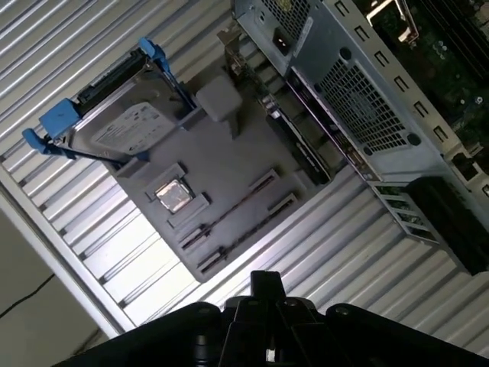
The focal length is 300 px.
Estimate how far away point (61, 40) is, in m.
0.374
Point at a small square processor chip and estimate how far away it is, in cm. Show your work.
Location: (174, 195)
Opposite edges: (163, 204), (186, 186)
Span in the image = √((186 - 163)² + (204 - 186)²) = 29 px
Actual span ≈ 3.5 cm
Depth = focal length × actual span / span in the image = 300 × 3.5 / 29 = 36.2 cm
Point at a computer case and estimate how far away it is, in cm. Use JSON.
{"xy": [367, 115], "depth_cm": 25.8}
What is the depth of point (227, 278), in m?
0.381
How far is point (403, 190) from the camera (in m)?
0.254
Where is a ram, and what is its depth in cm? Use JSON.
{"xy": [238, 205], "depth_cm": 36.9}
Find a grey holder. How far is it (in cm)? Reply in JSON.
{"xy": [230, 164], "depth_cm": 36.9}
